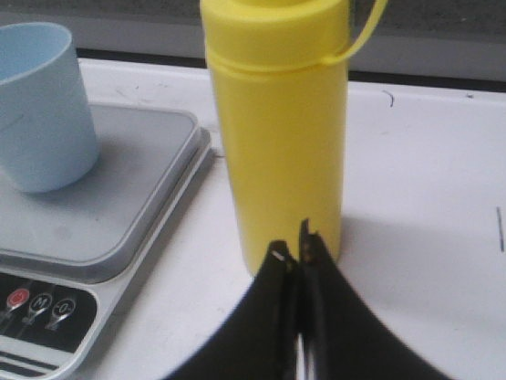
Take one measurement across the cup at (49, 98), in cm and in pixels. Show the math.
Actual size ≈ 10.0 cm
Edges: (49, 23), (49, 190)
Size in the image = 190 - 23 = 167 px
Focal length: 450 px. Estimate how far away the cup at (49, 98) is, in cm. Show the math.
Distance from the camera = focal length × actual size / size in the image = 450 × 10.0 / 167 = 26.9 cm
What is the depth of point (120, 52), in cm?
49.5
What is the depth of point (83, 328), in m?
0.226
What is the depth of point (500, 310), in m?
0.245
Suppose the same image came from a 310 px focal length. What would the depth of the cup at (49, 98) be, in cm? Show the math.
Distance from the camera = focal length × actual size / size in the image = 310 × 10.0 / 167 = 18.6 cm
